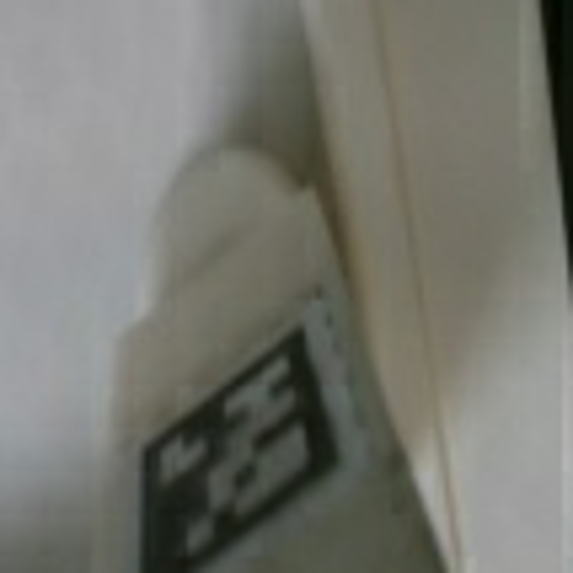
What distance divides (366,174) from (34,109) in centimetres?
5.7

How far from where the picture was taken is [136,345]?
0.385 feet

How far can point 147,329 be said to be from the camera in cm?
11.9

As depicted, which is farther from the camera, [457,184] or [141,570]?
[457,184]

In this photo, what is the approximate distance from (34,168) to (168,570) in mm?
71

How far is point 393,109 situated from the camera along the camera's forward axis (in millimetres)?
118

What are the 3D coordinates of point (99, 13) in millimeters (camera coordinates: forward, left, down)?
(136, 31, -25)

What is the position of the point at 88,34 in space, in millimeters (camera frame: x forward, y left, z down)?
(137, 32, -23)

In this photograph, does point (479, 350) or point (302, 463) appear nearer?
point (302, 463)

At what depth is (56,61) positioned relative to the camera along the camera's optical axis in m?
0.137

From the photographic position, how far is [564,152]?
0.153 meters

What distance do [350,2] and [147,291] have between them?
44 millimetres

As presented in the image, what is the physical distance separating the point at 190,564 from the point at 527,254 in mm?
65

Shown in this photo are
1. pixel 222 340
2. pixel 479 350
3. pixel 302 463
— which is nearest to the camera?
pixel 302 463

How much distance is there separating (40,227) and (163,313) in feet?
0.108

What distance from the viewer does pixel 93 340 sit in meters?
0.146

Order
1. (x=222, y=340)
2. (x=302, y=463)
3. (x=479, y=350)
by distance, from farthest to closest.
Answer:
(x=479, y=350), (x=222, y=340), (x=302, y=463)

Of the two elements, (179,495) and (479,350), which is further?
(479,350)

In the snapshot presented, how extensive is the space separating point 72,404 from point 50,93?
0.103 feet

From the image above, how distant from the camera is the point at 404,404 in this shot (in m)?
0.127

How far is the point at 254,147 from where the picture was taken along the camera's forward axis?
0.473ft

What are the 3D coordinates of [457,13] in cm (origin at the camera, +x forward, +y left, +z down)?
(11.7, -2.3, -2.1)

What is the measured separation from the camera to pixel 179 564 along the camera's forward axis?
0.080 metres
